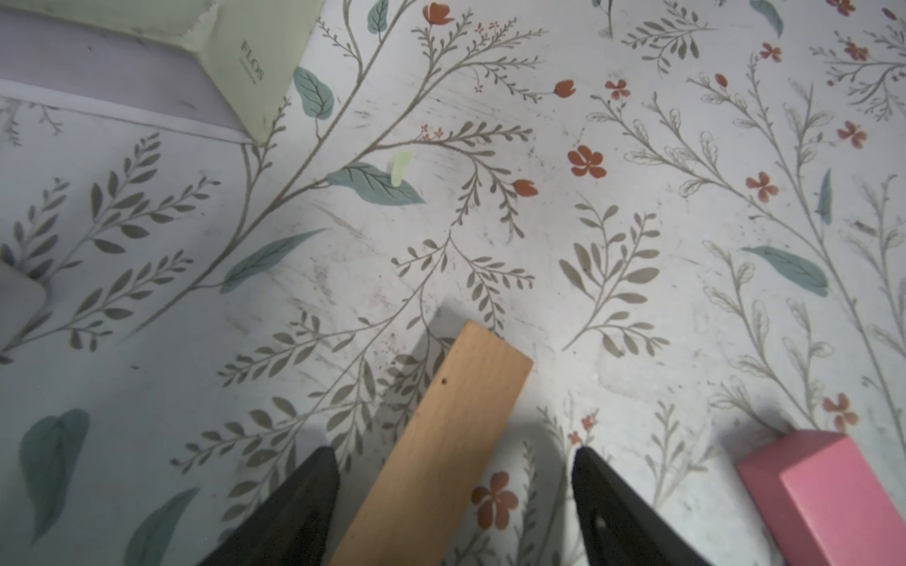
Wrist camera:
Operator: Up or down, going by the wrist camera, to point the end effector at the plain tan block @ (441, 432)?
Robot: Up.
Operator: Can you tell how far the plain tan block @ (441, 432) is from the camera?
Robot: 9 centimeters.
